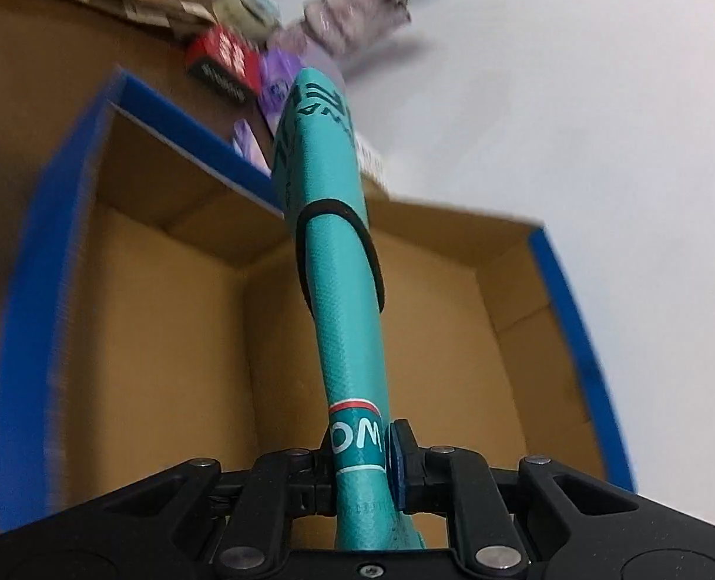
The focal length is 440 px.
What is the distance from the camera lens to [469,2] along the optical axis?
1.978 ft

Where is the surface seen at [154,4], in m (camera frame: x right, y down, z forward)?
(-0.207, -0.297, 0.340)

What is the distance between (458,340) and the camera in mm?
376

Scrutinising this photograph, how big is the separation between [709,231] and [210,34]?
56.8cm

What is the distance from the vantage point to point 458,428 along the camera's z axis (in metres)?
0.32

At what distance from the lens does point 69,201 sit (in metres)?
0.15

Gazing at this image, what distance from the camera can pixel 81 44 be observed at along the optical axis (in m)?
0.28

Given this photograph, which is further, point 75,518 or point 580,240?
point 580,240

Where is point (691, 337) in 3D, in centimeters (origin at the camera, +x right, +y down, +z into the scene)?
(31.1, 3.7, 31.8)

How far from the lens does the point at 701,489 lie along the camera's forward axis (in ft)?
0.88

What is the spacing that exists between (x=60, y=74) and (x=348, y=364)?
33.3 centimetres

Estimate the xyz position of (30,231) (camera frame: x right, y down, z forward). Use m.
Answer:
(-0.178, -0.036, 0.188)

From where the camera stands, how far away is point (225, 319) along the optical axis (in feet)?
1.01

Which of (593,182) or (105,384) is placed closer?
(105,384)

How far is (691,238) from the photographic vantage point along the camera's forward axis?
343 millimetres

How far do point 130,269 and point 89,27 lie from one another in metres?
0.25

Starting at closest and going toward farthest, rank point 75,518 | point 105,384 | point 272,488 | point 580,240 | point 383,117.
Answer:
1. point 75,518
2. point 272,488
3. point 105,384
4. point 580,240
5. point 383,117

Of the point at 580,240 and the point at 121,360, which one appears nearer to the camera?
the point at 121,360

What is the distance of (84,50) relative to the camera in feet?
0.92

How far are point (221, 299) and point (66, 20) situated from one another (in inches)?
11.78

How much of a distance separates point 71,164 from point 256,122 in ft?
1.14

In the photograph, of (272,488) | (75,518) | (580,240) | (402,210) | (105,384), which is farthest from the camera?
(580,240)

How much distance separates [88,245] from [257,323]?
0.13 metres
